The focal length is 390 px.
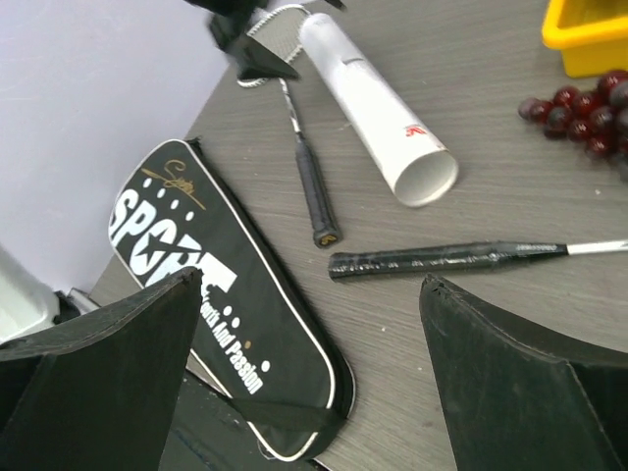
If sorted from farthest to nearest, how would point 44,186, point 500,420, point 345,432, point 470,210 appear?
point 44,186, point 470,210, point 345,432, point 500,420

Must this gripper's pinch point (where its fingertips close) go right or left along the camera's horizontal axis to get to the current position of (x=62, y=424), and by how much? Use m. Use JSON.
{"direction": "left", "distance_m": 0.044}

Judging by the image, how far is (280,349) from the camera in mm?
382

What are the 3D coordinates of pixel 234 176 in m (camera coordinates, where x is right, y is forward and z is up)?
(-0.132, 0.622, 0.095)

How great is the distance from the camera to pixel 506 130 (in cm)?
38.1

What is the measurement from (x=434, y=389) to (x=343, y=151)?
30.9 cm

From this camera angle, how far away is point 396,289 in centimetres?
36.6

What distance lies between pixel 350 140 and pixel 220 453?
393 millimetres

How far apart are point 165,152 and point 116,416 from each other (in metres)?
0.74

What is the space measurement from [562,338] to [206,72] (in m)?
0.95

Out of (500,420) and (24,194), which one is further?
(24,194)

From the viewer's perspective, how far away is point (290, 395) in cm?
34.9

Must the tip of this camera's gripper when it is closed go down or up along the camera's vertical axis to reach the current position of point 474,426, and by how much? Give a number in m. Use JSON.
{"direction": "down", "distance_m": 0.032}

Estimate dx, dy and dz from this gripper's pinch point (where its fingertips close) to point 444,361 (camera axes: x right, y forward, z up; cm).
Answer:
(4.4, -2.8, -2.2)

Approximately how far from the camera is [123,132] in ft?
2.55

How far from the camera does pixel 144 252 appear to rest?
2.081 ft

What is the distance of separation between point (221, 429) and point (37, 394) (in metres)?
0.39

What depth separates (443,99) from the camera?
17.64 inches

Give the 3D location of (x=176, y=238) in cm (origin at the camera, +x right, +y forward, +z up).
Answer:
(-22.0, 60.5, -0.6)

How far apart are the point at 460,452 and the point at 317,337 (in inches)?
10.14

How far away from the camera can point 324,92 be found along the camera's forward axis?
1.940ft

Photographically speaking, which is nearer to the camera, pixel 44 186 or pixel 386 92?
pixel 386 92

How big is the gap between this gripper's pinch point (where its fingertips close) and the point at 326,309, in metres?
0.26

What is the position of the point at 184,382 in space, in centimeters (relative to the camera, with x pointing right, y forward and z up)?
(-15.9, 46.5, -17.9)

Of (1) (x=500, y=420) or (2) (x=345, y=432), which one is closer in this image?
(1) (x=500, y=420)

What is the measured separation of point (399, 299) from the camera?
0.36 meters

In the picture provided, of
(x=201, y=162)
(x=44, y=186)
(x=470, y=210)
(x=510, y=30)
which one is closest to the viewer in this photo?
(x=470, y=210)
